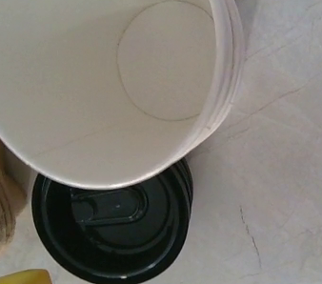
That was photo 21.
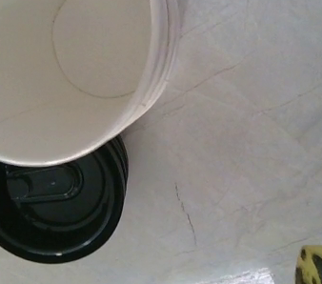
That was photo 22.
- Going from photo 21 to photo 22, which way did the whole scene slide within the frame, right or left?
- left
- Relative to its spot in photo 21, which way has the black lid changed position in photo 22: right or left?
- left
